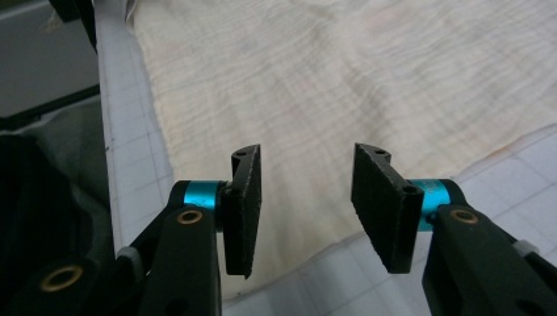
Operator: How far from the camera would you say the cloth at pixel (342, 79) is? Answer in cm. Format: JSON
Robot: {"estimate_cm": 19}
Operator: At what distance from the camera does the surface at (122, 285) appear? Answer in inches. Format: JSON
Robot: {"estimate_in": 2}
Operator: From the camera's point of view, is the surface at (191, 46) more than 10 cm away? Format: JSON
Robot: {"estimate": true}
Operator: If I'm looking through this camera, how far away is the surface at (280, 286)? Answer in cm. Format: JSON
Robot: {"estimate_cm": 12}
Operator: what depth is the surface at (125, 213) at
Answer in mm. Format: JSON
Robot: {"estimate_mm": 148}
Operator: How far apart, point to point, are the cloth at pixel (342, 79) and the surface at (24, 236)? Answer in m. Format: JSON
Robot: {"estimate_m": 0.26}
